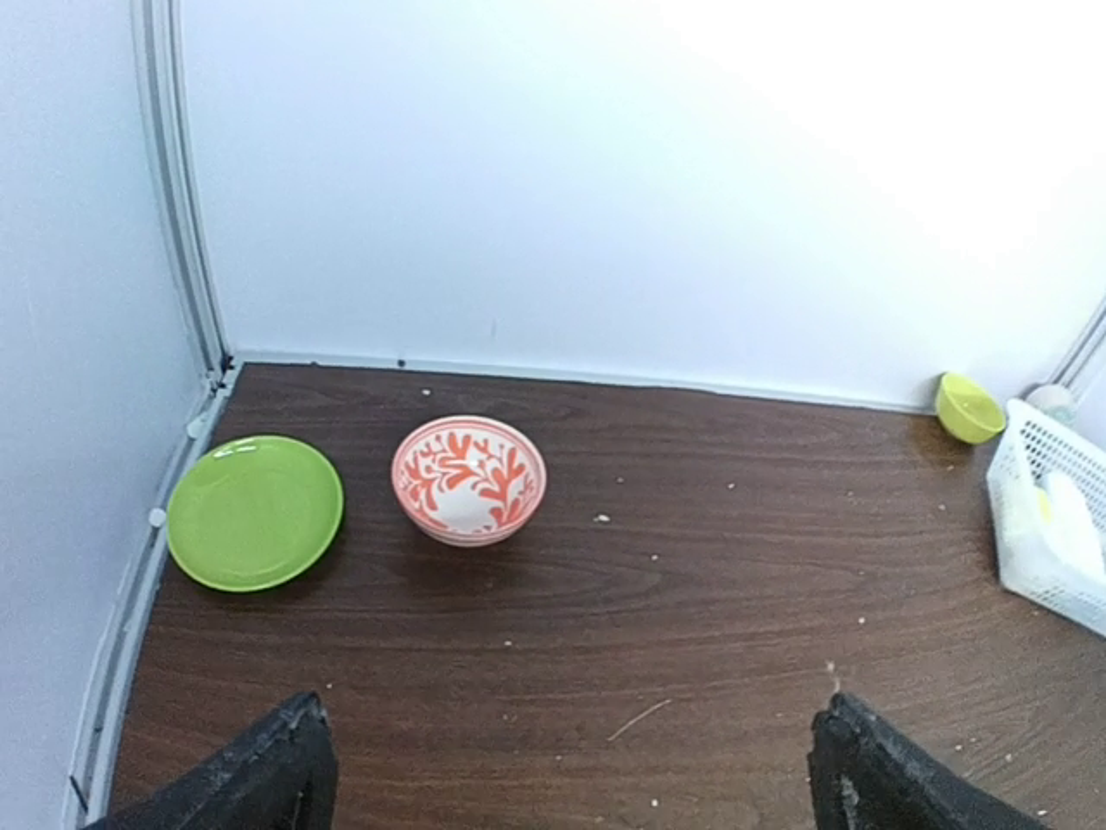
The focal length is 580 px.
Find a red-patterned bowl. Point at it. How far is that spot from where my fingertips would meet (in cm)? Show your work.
Where the fingertips would meet: pixel (573, 733), depth ≈ 9.3 cm
Red-patterned bowl: pixel (469, 479), depth ≈ 47.4 cm
Forward = object depth - fingertip depth = 47.4 - 9.3 = 38.1 cm
Right of the fingertips ≈ -8.2 cm
Down from the fingertips ≈ -1.4 cm
Straight-line distance = √(forward² + right² + down²) = √(38.1² + (-8.2)² + (-1.4)²) = 39.0 cm
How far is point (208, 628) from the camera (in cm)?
35.2
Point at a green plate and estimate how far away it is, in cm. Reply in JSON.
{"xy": [254, 510], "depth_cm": 42.5}
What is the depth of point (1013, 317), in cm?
62.9
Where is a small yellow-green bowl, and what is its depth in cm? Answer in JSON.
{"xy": [970, 407], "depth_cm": 68.3}
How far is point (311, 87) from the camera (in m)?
0.403
